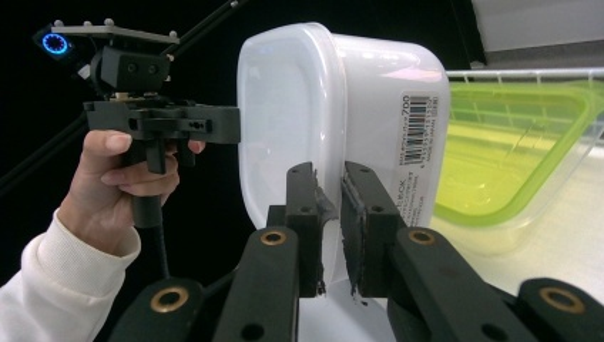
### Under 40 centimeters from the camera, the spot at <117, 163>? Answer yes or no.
yes

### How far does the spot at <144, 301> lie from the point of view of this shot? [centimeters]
Maybe 5.4 centimeters.

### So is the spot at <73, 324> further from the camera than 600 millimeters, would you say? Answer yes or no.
no

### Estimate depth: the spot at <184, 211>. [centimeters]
117.5 centimeters.

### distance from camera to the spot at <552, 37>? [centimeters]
About 140.4 centimeters from the camera.

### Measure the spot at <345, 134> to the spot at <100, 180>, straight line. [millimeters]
Looks like 230 millimeters.

